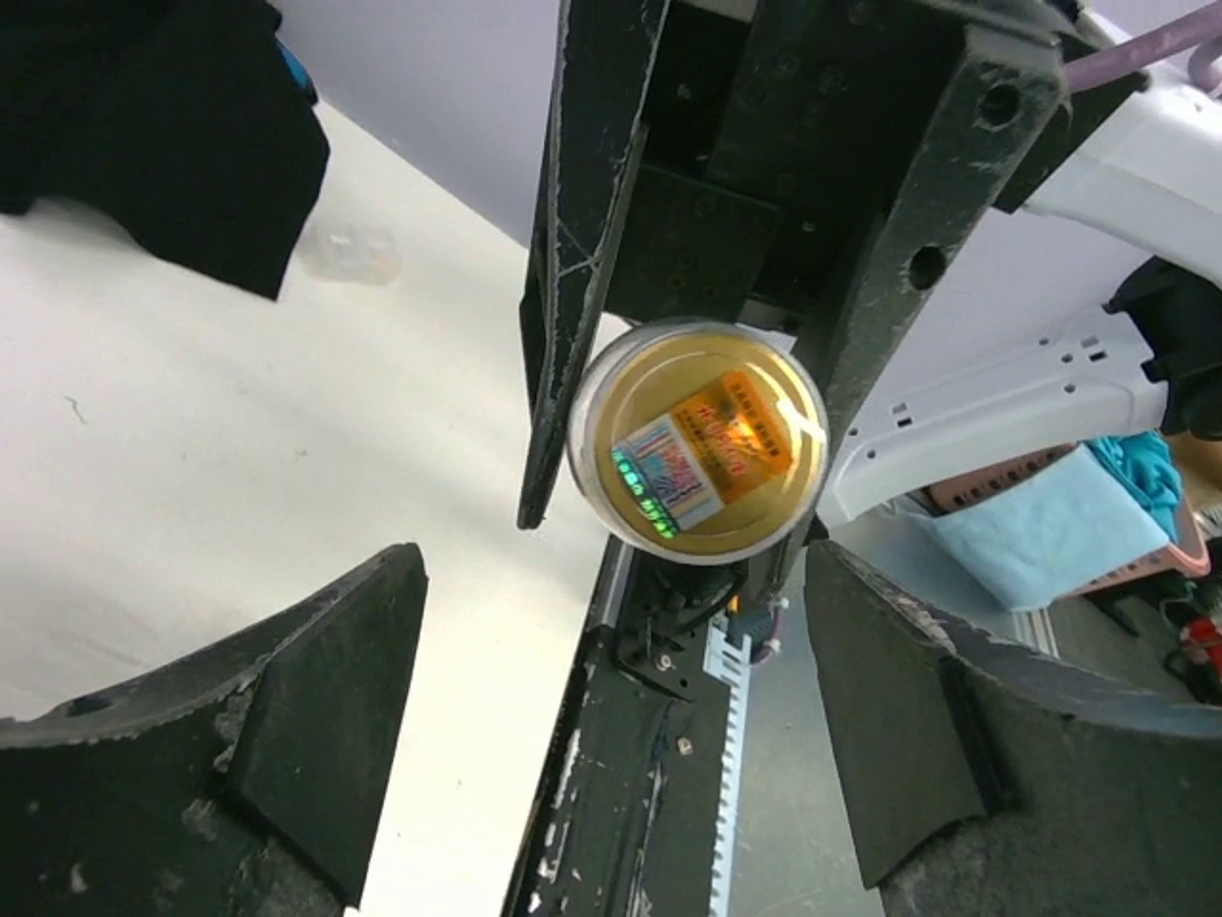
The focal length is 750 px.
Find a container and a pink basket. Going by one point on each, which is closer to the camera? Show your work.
Container: at (697, 425), depth ≈ 11.9 cm
Pink basket: at (961, 491), depth ≈ 79.4 cm
Depths: 11.9 < 79.4
Closer: container
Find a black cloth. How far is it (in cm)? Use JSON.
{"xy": [159, 113], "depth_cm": 42.2}
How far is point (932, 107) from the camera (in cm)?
14.3
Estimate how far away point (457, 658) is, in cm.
42.6
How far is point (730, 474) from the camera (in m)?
0.12
